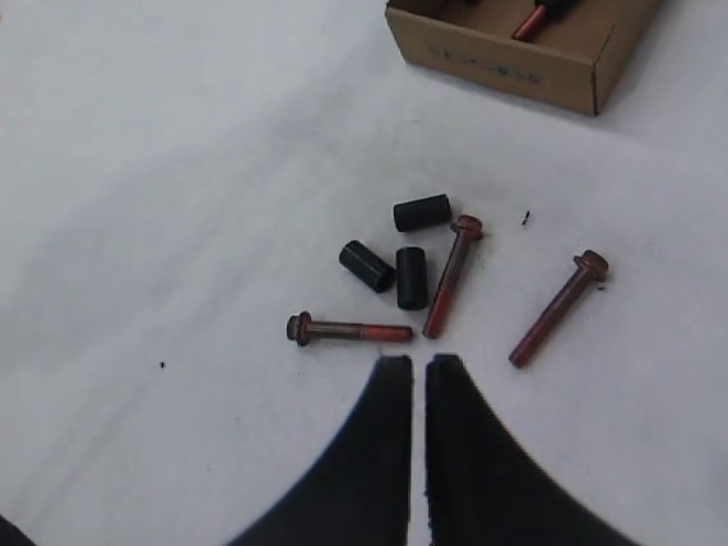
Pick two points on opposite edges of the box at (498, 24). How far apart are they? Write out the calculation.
Actual size ≈ 16.7 cm
Endpoints: (388, 24), (648, 24)
Size in pixels = 648 - 388 = 260 px
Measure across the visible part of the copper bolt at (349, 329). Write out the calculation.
Actual size ≈ 7.4 cm
Endpoints: (287, 329), (412, 329)
Size in pixels = 412 - 287 = 125 px
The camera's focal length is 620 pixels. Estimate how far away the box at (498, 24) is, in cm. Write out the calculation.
Depth = focal length × actual size / size in pixels = 620 × 16.7 / 260 = 39.8 cm
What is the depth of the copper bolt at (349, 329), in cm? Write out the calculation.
Depth = focal length × actual size / size in pixels = 620 × 7.4 / 125 = 36.7 cm
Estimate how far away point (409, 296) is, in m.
0.354
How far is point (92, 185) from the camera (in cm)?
48.1
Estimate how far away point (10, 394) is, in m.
0.415
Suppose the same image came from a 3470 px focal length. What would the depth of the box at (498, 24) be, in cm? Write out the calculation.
Depth = focal length × actual size / size in pixels = 3470 × 16.7 / 260 = 222.9 cm
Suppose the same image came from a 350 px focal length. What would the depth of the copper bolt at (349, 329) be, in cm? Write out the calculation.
Depth = focal length × actual size / size in pixels = 350 × 7.4 / 125 = 20.7 cm
